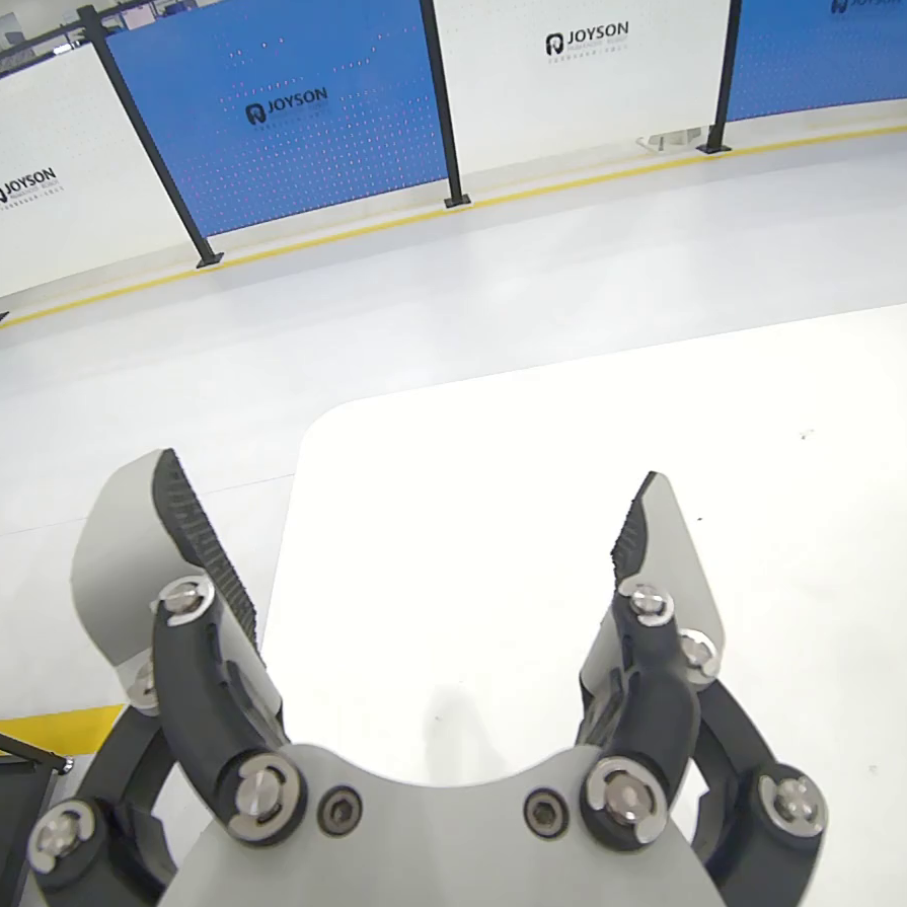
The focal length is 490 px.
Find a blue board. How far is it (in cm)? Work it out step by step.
Location: (281, 99)
Opposite edges: (150, 130), (427, 61)
Size in the image = √((427 - 150)² + (130 - 61)²) = 285 px
True size ≈ 127.9 cm
Depth = focal length · true size / size in the image = 490 · 127.9 / 285 = 219.9 cm
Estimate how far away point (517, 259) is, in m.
2.039
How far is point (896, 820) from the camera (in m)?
0.190
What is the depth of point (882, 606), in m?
0.250
